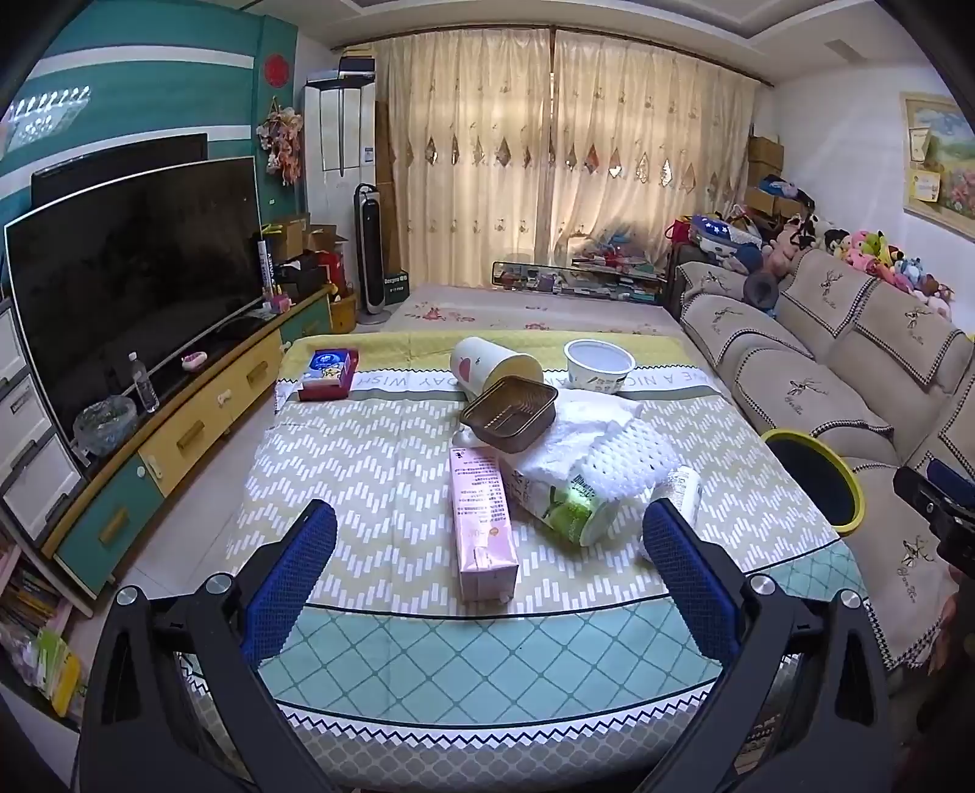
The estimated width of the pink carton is 3.9 centimeters.
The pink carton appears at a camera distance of 25.1 centimeters.
